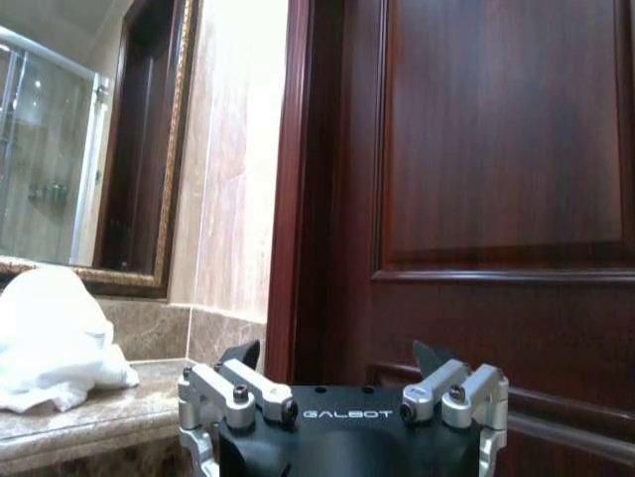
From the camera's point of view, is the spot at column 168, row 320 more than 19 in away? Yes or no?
Yes
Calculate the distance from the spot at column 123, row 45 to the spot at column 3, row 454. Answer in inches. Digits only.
71.8
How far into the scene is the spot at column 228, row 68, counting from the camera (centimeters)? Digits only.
101.1
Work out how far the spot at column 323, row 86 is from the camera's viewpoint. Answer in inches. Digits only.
30.5
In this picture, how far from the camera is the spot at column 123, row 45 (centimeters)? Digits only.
175.1
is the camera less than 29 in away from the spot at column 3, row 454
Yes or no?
Yes
